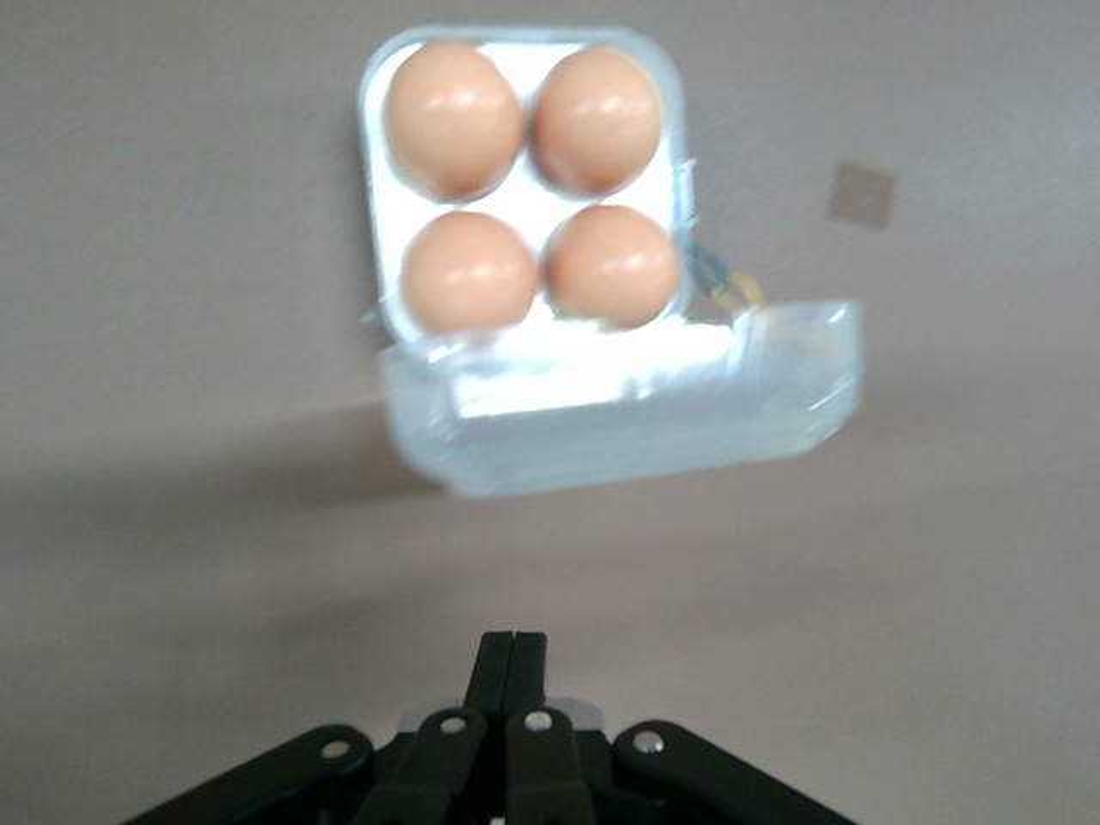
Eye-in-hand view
Operator: Teleop here, how wide is the egg so I can set the jaws? Give it in mm. Return JSON.
Robot: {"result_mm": 40}
Operator: How far off is the egg from whoever took this picture? Give it in mm. Return JSON.
Robot: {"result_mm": 186}
Operator: How far is the lid from where the picture was taken? Give it in mm. Return JSON.
Robot: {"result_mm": 197}
Operator: Could you tell me how far apart the lid seen at (619, 404) and the egg seen at (456, 117) really are? Give it in mm. Return JSON.
Robot: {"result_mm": 94}
